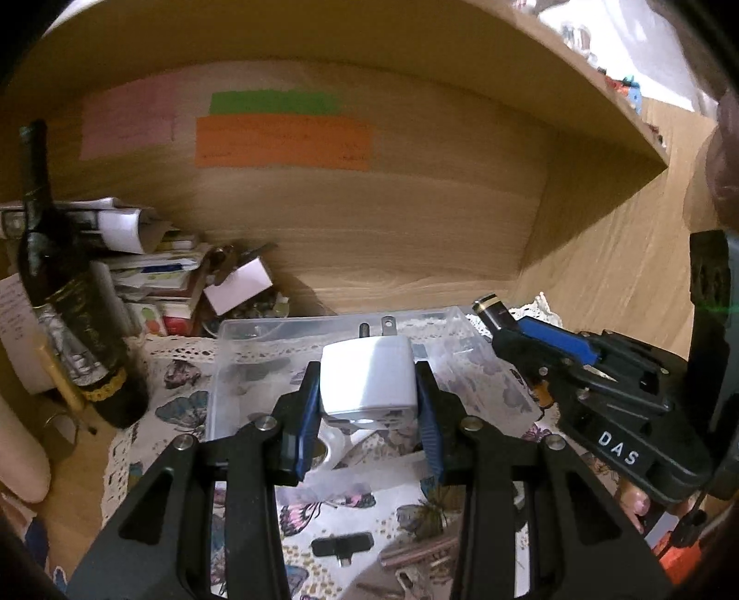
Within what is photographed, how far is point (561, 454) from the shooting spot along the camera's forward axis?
0.185 ft

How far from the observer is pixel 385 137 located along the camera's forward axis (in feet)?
0.991

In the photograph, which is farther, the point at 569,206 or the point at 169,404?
the point at 569,206

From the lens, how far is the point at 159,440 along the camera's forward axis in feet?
0.602

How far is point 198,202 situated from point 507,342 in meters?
0.339

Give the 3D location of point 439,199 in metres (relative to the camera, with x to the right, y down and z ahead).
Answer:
(0.097, -0.137, 0.368)

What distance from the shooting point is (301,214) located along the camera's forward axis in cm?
32.9

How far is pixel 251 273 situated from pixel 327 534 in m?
0.255

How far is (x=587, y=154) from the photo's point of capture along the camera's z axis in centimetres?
29.7

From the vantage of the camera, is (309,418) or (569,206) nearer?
(309,418)

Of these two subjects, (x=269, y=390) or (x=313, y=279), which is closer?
(x=269, y=390)

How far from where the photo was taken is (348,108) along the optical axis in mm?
270

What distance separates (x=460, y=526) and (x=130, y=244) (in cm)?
36.9

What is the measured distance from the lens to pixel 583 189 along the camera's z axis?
12.65 inches

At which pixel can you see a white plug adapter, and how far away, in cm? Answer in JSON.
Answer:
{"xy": [367, 381], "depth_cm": 9.7}

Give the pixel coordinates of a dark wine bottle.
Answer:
(69, 296)

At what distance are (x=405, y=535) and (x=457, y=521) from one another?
1.86 inches

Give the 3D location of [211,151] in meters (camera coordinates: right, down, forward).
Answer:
(-0.177, -0.165, 0.251)

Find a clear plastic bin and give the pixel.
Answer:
(222, 365)

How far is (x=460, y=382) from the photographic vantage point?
320 millimetres
